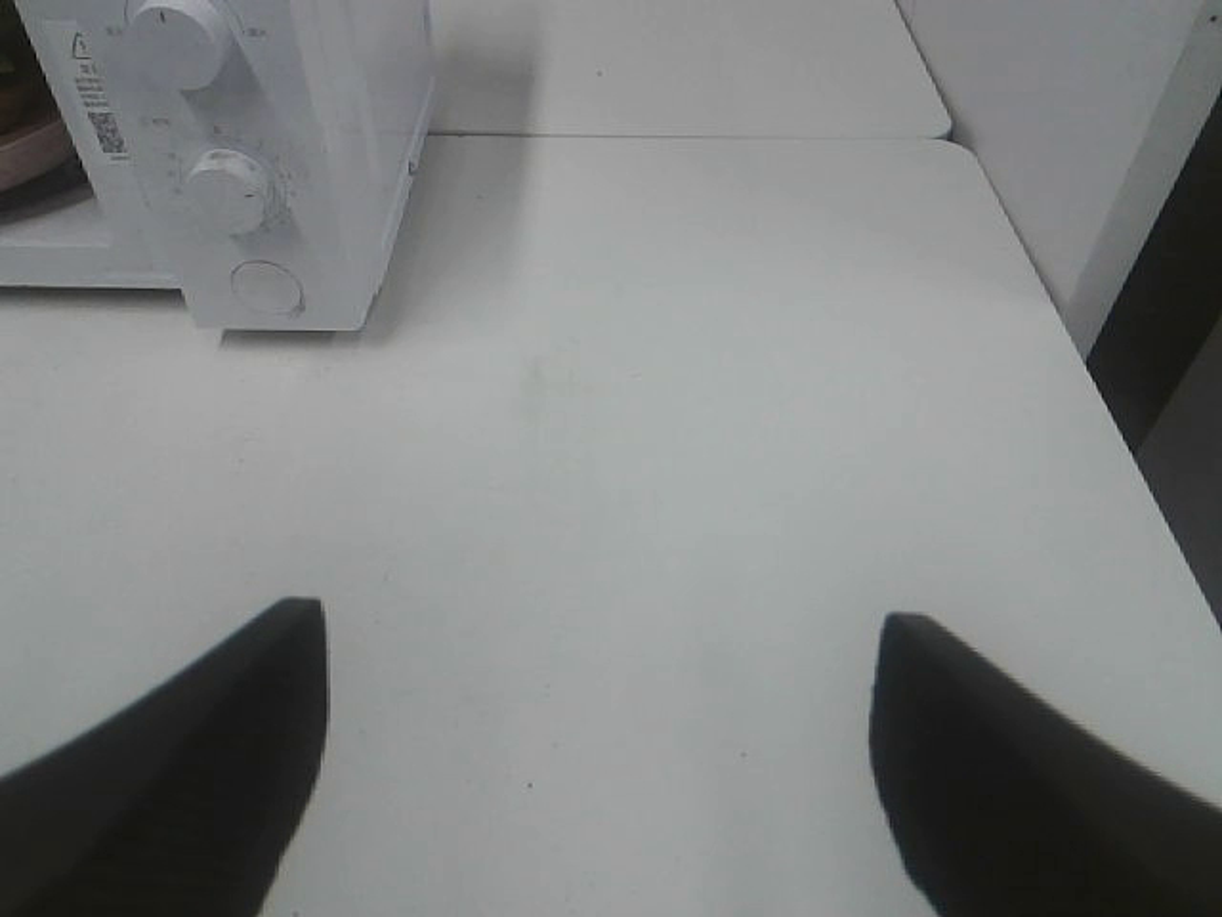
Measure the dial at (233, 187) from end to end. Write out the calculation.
Physical size ≈ 3.8 cm
Opposite edges: (209, 223), (253, 158)
Apparent size = √((253 - 209)² + (223 - 158)²) = 78 px
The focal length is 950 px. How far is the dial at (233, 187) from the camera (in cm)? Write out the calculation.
Depth = focal length × physical size / apparent size = 950 × 3.8 / 78 = 46.3 cm
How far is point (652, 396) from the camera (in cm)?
50.8
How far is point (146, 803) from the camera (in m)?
0.072
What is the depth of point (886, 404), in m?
0.504
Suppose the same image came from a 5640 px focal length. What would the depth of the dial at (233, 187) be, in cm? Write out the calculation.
Depth = focal length × physical size / apparent size = 5640 × 3.8 / 78 = 274.8 cm
